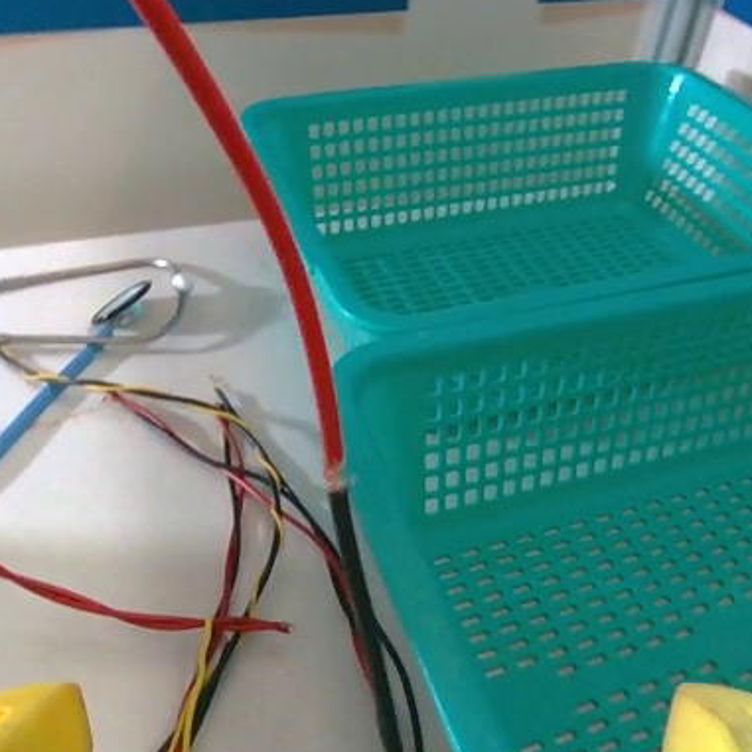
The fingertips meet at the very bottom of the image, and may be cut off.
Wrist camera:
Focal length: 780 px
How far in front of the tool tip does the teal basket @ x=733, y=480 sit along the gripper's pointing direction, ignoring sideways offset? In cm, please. 30.3 centimetres.
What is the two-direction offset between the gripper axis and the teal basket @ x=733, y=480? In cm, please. Right 19.6 centimetres / down 13.5 centimetres.
